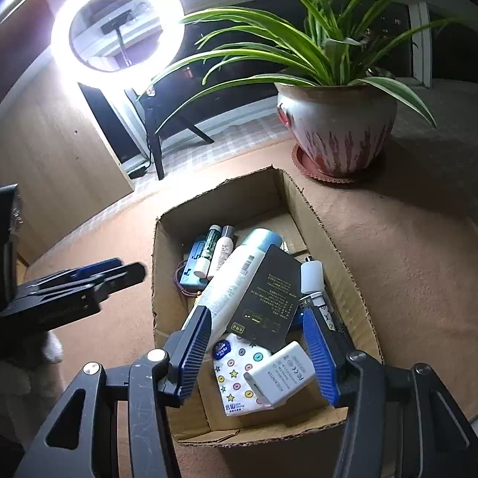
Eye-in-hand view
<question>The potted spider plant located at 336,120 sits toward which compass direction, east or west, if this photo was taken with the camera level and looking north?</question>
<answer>East.</answer>
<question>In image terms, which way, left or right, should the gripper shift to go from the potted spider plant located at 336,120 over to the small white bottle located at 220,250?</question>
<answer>Left.</answer>
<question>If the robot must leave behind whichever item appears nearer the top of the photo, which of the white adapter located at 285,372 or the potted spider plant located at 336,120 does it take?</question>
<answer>The white adapter.</answer>
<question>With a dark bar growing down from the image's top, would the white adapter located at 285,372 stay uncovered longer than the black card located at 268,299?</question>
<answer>Yes.</answer>
